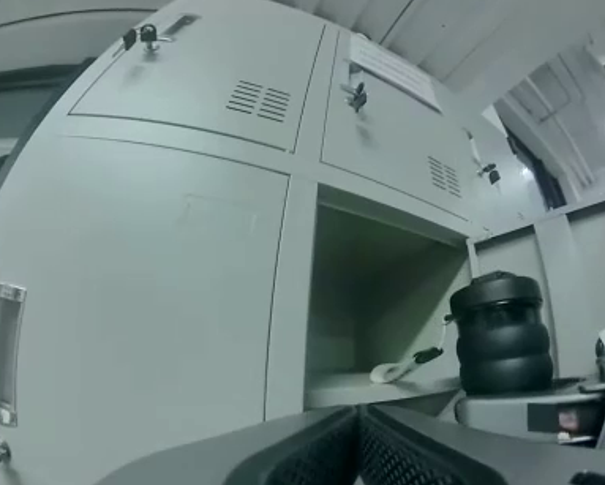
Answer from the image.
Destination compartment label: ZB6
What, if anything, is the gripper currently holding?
Nothing visible.
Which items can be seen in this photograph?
The photograph shows pale lockers with keys in their locks, an open compartment, a black ridged container with a lid, and the dark gripper jaws.
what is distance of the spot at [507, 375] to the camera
Roughly 4.5 in
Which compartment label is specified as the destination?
The specified destination compartment label is ZB6.
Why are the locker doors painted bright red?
The locker doors are not bright red; they are a pale grey or off-white colour.
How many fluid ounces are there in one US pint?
16 US fluid ounces.
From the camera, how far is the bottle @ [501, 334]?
Roughly 5.1 in
